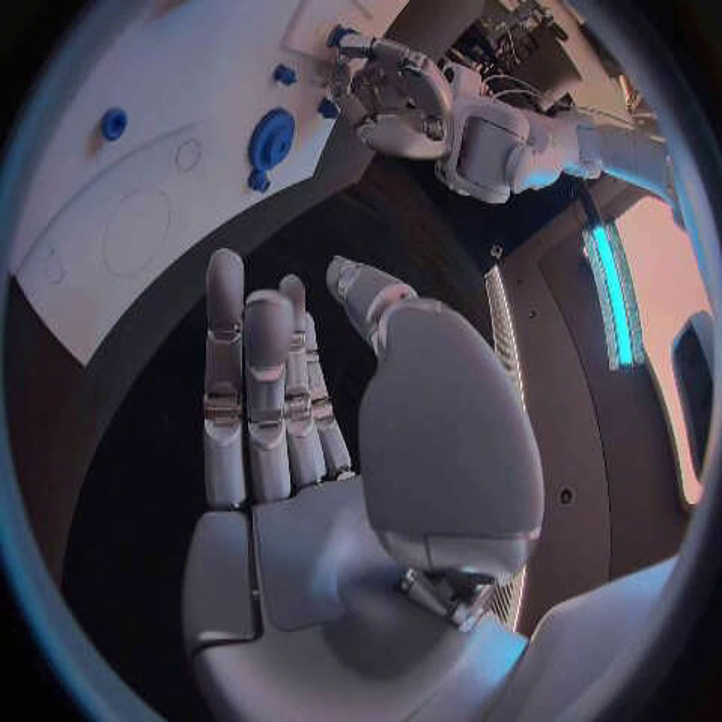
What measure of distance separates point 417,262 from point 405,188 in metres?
0.640

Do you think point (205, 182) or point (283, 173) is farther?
point (283, 173)

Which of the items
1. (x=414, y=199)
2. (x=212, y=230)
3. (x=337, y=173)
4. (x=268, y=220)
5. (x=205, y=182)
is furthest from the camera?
(x=414, y=199)

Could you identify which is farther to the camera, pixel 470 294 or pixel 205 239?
pixel 470 294

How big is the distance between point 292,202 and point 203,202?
22.0cm

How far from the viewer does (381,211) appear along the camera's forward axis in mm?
1081

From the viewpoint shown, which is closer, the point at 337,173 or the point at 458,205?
the point at 337,173

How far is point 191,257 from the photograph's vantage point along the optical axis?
0.178m

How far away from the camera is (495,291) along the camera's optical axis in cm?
165.1

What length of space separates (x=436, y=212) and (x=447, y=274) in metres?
0.611

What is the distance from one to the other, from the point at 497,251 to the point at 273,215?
7.550 ft

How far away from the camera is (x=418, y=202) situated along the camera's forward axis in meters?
1.388

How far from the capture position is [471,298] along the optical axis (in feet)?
4.715

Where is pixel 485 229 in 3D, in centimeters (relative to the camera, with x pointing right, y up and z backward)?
(132.0, 106.2, -163.6)

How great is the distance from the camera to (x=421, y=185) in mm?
1547

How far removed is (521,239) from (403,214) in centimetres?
148.5

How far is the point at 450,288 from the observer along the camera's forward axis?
1.274 m

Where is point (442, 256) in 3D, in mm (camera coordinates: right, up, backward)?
(653, 615, -1342)

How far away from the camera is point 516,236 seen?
5.126 ft

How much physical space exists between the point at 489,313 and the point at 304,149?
74.46 inches

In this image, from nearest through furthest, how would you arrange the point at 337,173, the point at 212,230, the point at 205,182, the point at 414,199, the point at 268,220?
the point at 205,182, the point at 212,230, the point at 268,220, the point at 337,173, the point at 414,199

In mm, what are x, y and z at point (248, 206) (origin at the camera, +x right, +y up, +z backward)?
(-137, 159, -212)

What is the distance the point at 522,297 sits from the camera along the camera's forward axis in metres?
1.374
